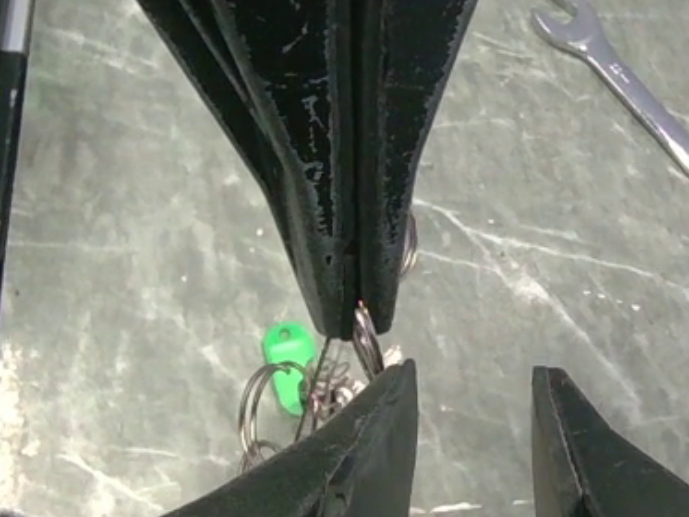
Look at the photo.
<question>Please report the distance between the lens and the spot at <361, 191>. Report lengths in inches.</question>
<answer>4.9 in</answer>
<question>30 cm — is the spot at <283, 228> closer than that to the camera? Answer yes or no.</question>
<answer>yes</answer>
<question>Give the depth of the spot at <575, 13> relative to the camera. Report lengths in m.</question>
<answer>0.520 m</answer>
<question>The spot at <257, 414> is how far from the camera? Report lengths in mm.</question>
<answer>393 mm</answer>
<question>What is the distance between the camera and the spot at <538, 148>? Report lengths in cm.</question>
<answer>47.3 cm</answer>
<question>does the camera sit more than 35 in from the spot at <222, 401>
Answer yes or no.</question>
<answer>no</answer>
